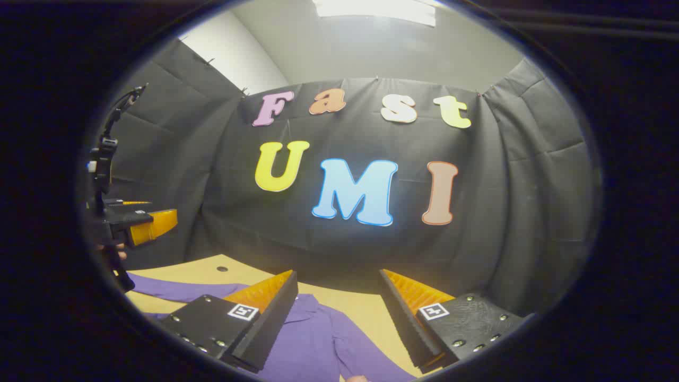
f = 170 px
(1) Distance of the table at 211,270 from the lens?
(A) 288mm
(B) 818mm
(C) 486mm
(D) 1379mm
Solution: C
(2) Seen from the camera, which is farther off, the spot at 283,100 or the spot at 326,291?
(A) the spot at 283,100
(B) the spot at 326,291
Solution: A
(3) If I'm looking through this camera, how far away is the spot at 387,256?
(A) 2719mm
(B) 297mm
(C) 621mm
(D) 1299mm
Solution: C
(4) depth from camera for the spot at 402,237
(A) 622mm
(B) 295mm
(C) 428mm
Solution: A
